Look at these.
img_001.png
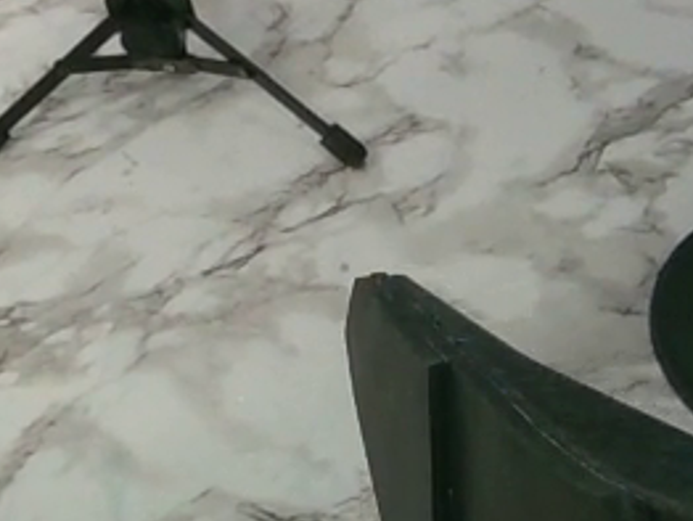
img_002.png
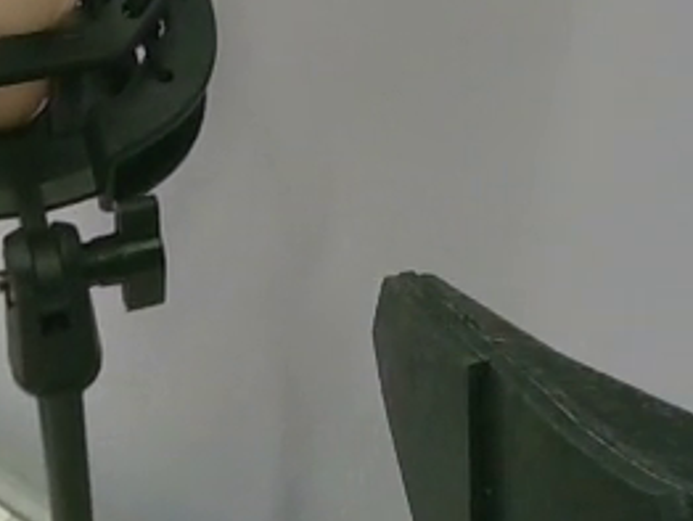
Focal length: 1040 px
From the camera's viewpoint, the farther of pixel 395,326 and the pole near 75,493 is the pole near 75,493.
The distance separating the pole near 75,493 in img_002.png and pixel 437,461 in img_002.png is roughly 16.1 cm.
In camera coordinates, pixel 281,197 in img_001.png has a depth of 48.3 cm.
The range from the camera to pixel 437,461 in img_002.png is 12.7 cm.
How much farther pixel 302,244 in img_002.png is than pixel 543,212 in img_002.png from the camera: 5.4 cm.
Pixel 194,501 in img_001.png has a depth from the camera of 41.2 cm.
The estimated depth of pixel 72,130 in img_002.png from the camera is 22.0 cm.
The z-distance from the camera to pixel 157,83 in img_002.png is 22.7 cm.
